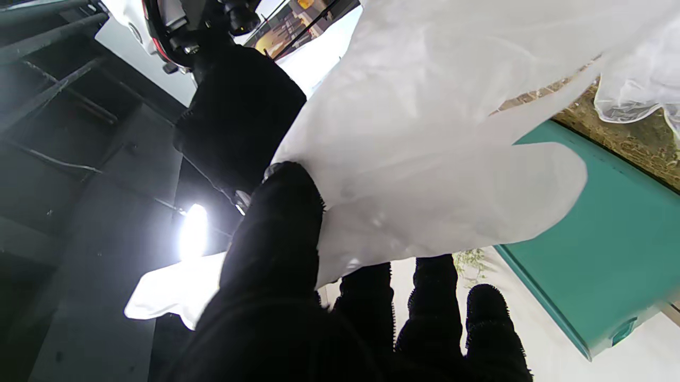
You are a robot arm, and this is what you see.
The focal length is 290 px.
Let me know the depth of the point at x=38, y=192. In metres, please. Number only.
2.283
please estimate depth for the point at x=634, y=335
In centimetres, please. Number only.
46.4
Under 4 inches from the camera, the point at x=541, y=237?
No.
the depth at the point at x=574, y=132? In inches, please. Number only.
12.6
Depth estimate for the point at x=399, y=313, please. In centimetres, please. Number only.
75.7
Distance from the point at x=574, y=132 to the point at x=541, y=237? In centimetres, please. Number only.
13.3
